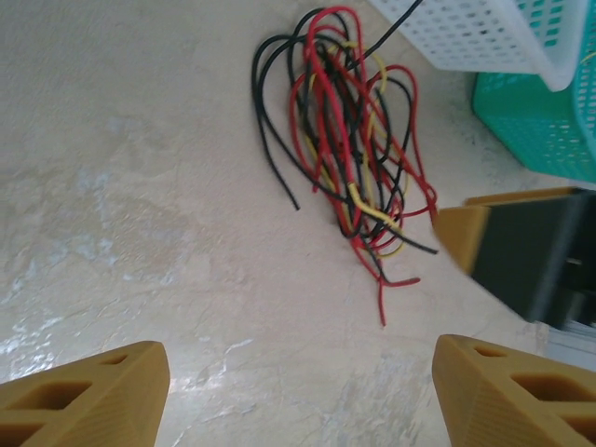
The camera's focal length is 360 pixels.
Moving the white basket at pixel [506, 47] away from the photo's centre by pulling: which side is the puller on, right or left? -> right
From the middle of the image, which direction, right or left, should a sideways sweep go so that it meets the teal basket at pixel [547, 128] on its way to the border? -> right
